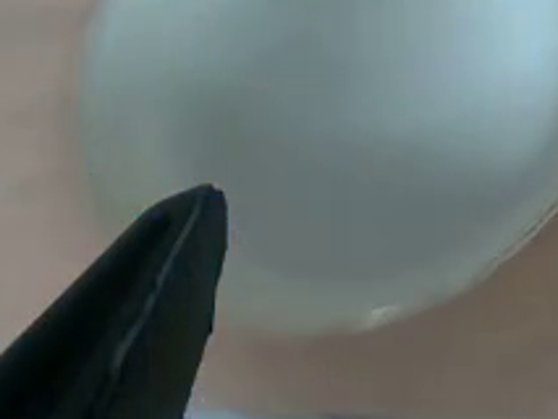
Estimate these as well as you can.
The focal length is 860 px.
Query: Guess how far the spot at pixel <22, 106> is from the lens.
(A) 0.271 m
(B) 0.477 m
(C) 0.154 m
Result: A
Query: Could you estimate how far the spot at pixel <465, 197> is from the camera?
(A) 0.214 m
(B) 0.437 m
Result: A
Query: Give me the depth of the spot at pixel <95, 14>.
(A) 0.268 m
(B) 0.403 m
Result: A
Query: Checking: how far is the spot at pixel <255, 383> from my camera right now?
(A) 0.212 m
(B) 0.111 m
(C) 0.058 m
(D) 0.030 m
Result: A
